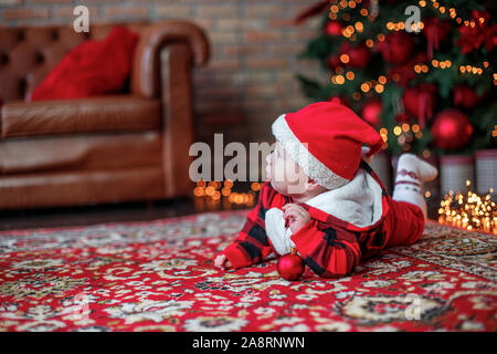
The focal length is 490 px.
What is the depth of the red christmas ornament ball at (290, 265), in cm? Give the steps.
Endpoints: (276, 266), (304, 266)
Actual size ≈ 5.4 cm
Size in the image = 304 − 276 = 28 px
Distance from the camera = focal length × actual size / size in the image = 490 × 5.4 / 28 = 94.5 cm
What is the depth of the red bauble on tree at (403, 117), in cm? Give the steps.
Endpoints: (395, 118), (410, 118)
Actual size ≈ 6.5 cm
Size in the image = 410 − 395 = 15 px
Distance from the camera = focal length × actual size / size in the image = 490 × 6.5 / 15 = 212.3 cm
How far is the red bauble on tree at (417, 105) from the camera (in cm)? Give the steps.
Endpoints: (423, 83), (422, 127)
Actual size ≈ 19.0 cm
Size in the image = √((423 − 422)² + (127 − 83)²) = 44 px
Distance from the camera = focal length × actual size / size in the image = 490 × 19.0 / 44 = 211.6 cm
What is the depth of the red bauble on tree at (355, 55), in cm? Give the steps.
Endpoints: (340, 56), (370, 56)
Actual size ≈ 15.0 cm
Size in the image = 370 − 340 = 30 px
Distance from the camera = focal length × actual size / size in the image = 490 × 15.0 / 30 = 245.0 cm
